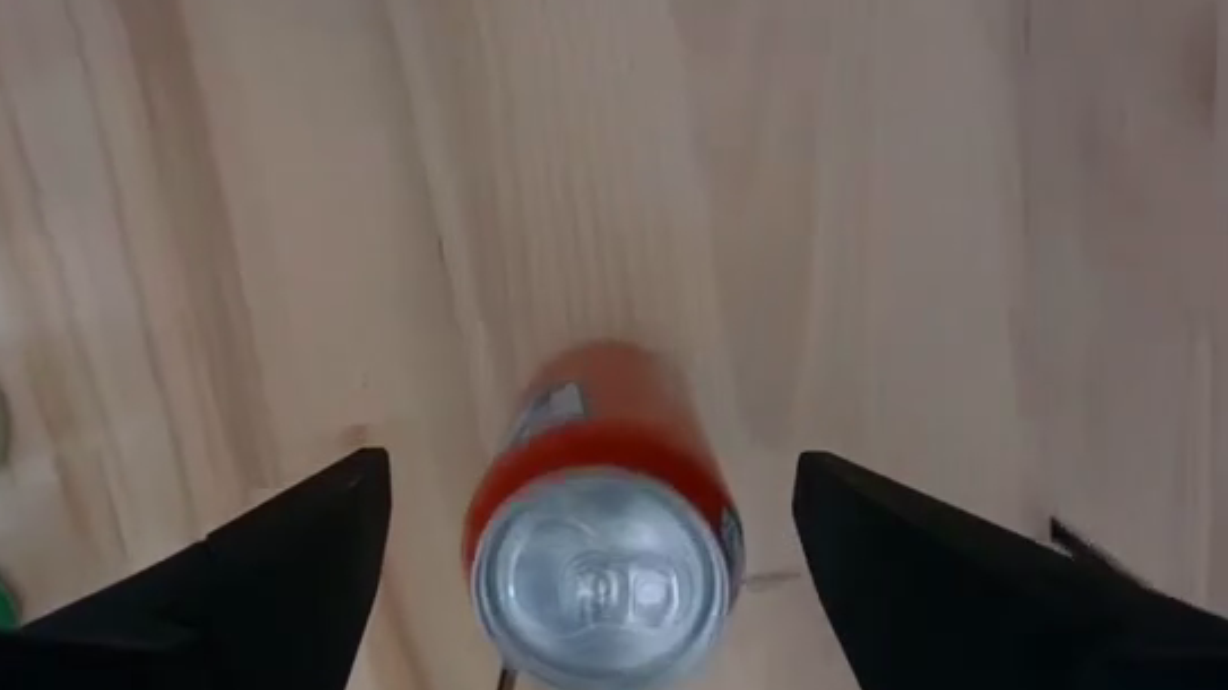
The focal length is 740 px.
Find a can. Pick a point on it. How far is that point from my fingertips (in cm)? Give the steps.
Where the fingertips would meet: at (602, 488), depth ≈ 11.0 cm
Can: at (602, 521), depth ≈ 15.1 cm
Ahead = object depth - fingertip depth = 15.1 - 11.0 = 4.1 cm
Right of the fingertips ≈ 0.4 cm
Down from the fingertips ≈ 1.4 cm
Straight-line distance = √(ahead² + right² + down²) = √(4.1² + 0.4² + 1.4²) = 4.4 cm
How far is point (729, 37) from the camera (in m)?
0.240
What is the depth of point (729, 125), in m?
0.246
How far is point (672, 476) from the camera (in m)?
0.153
